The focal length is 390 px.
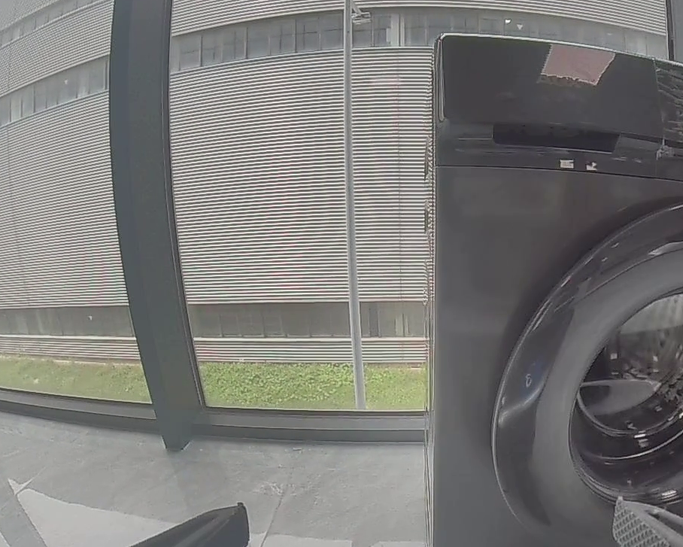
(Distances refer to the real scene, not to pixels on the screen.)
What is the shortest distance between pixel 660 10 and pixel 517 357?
117.1 cm

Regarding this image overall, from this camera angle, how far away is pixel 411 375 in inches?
42.44

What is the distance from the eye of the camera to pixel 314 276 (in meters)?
1.08

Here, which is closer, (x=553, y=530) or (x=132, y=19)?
(x=553, y=530)

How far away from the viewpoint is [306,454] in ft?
3.42

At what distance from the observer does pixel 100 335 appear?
1.25m

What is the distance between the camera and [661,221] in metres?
0.30

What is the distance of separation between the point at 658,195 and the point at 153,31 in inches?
47.07

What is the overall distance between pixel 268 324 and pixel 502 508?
84.7cm

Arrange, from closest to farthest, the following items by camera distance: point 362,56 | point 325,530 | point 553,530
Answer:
point 553,530
point 325,530
point 362,56

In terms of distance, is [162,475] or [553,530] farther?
[162,475]

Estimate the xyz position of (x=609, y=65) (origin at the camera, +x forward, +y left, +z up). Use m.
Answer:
(0.287, -0.237, 0.202)

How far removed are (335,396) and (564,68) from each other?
1029mm

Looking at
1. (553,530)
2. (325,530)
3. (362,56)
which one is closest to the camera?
(553,530)

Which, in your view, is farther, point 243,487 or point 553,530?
point 243,487

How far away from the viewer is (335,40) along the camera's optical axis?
37.19 inches

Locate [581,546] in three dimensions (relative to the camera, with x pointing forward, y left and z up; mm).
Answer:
(393, -320, -379)

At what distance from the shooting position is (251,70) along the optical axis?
1.00m

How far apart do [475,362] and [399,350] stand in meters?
0.72

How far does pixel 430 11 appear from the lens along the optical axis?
884 mm

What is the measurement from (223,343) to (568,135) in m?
1.08

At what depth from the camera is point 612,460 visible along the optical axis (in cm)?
41.7

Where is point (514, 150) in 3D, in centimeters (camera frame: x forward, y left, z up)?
(31.8, -14.8, 11.2)
